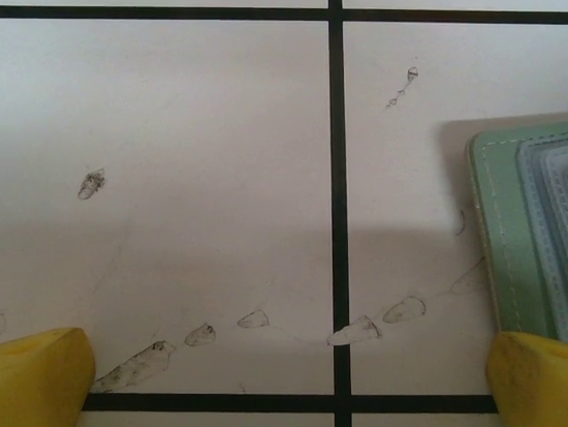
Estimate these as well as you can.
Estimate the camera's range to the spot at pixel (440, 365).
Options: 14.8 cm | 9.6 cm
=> 9.6 cm
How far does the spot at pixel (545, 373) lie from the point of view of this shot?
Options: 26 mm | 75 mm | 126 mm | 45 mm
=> 75 mm
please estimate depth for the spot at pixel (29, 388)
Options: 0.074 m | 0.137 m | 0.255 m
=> 0.074 m
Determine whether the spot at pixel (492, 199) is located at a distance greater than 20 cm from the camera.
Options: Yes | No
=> No
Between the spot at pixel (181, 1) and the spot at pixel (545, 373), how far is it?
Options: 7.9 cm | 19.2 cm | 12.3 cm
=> 12.3 cm
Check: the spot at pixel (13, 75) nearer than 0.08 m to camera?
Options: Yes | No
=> No
